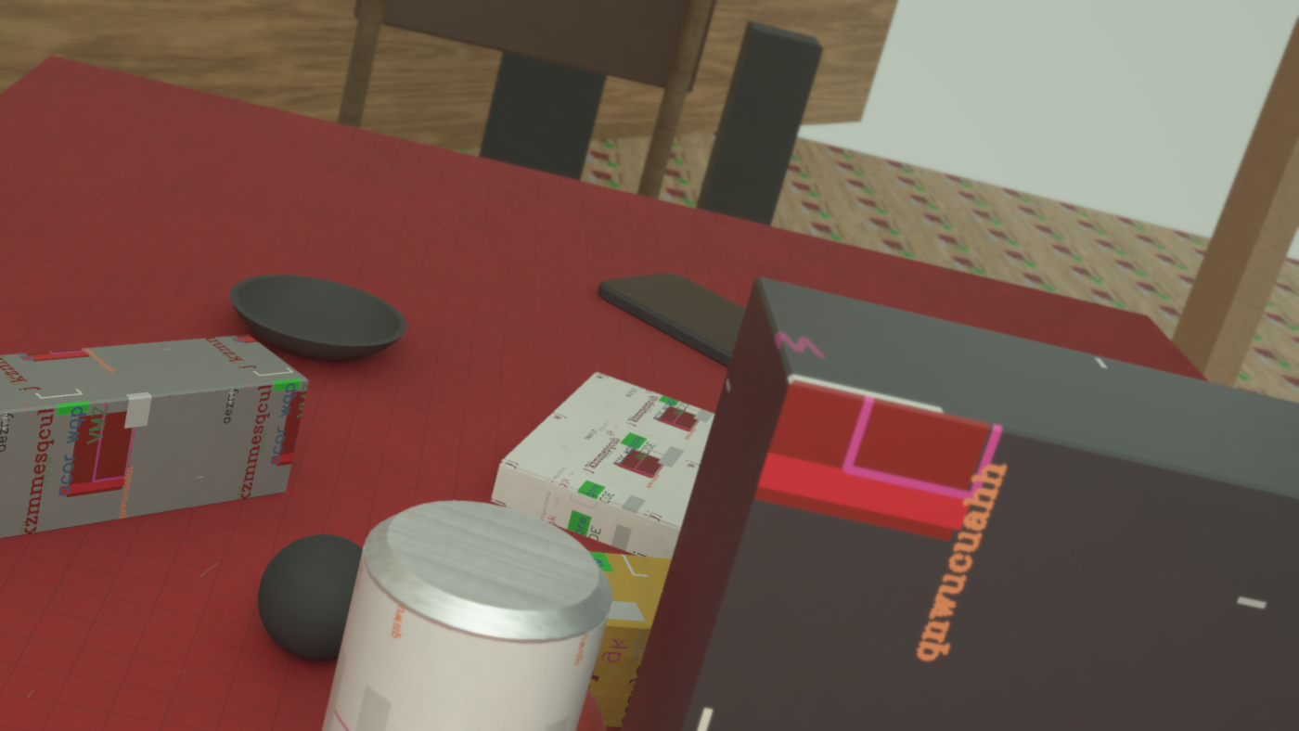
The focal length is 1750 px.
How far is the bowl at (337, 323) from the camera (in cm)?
76.9
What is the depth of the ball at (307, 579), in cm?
53.1
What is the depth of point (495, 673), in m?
0.34
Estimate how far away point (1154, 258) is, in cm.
493.6
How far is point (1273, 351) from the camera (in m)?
4.32
